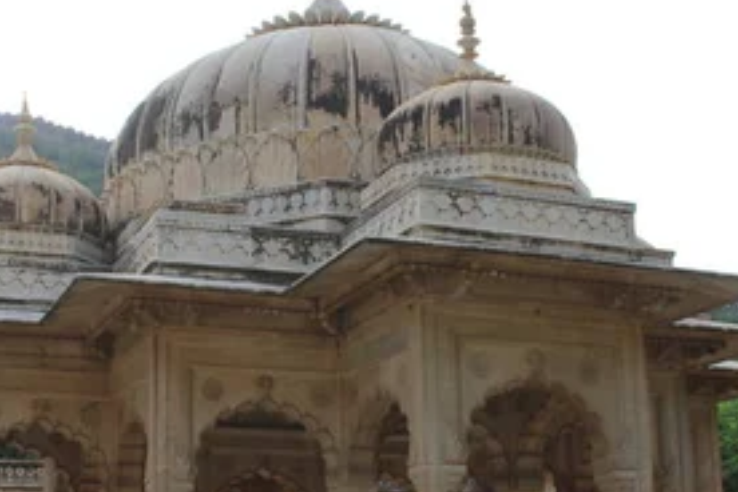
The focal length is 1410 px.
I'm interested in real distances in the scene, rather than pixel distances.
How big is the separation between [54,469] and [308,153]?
5.44 meters

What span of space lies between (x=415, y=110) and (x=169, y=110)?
372cm

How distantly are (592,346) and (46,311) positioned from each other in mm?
5133

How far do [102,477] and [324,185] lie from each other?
3750mm

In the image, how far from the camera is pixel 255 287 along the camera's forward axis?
491 inches

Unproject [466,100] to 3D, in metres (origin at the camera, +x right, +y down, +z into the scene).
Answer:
(0.89, -1.33, 13.10)

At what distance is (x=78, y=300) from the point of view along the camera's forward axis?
12.4 metres

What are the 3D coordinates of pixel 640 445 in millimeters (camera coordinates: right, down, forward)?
(2374, 1745, 12363)

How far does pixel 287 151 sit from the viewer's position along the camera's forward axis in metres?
14.9

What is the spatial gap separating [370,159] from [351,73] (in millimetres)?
1156

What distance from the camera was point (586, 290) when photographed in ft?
40.4

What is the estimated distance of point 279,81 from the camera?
50.4ft

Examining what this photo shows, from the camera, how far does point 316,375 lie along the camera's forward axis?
42.8 ft

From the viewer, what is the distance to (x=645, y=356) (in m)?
13.7

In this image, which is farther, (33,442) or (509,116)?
(33,442)

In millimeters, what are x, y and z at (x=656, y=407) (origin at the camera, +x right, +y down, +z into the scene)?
(3093, 1745, 15250)

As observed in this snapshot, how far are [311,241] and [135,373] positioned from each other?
2093mm

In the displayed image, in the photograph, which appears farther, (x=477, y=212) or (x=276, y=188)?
(x=276, y=188)

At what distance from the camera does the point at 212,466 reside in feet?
52.6

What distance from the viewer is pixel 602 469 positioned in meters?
12.3

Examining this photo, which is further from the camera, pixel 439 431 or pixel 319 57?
pixel 319 57
